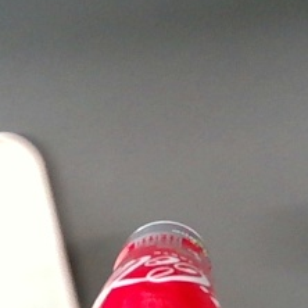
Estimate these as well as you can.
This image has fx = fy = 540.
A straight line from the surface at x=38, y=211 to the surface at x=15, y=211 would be 0.018 m long.
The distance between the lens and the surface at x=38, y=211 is 0.439 m.
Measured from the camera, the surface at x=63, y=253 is 0.442 m away.
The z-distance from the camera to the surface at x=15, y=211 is 0.440 m.
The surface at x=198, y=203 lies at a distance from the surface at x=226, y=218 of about 0.026 m.
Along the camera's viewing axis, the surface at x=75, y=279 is 0.443 m out.
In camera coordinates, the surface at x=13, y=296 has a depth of 0.445 m.
